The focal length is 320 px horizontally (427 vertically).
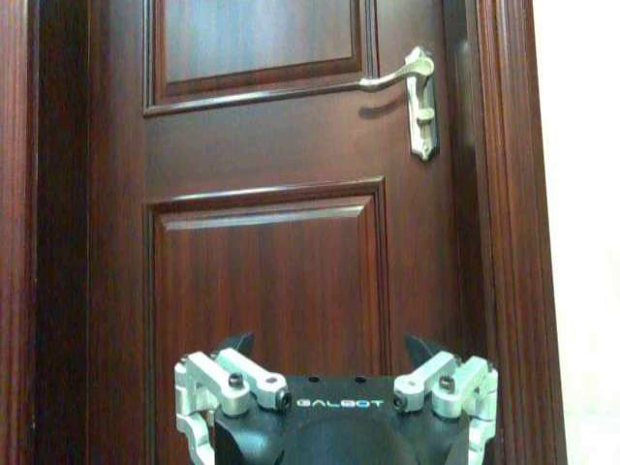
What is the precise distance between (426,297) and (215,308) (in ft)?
1.239

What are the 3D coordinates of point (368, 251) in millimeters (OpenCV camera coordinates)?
(95, 18, 554)

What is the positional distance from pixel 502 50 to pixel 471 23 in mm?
60

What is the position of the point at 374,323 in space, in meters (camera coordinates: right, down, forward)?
(0.104, 0.111, 0.546)

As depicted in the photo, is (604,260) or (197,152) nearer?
(604,260)

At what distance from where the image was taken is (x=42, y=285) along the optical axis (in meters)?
0.538

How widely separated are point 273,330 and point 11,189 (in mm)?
476

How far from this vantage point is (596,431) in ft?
1.339

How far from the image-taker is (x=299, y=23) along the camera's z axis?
0.595m

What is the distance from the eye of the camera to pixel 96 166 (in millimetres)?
634

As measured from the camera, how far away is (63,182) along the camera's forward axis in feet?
1.914

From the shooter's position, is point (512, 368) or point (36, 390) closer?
point (512, 368)

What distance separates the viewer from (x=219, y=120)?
60.6 centimetres

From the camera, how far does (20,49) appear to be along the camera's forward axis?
54.1 centimetres

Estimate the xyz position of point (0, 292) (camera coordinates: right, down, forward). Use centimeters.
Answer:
(-51.6, 6.7, 51.8)

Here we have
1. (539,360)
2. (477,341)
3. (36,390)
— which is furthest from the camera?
(36,390)

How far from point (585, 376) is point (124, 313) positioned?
75.0 centimetres

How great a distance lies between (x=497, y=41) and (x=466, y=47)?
0.045 metres

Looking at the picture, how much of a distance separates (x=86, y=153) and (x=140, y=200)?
5.57 inches

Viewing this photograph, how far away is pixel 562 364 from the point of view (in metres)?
0.417

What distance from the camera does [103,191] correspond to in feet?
2.063

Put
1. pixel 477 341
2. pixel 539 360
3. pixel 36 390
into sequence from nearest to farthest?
pixel 539 360 < pixel 477 341 < pixel 36 390

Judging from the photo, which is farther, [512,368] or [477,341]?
[477,341]
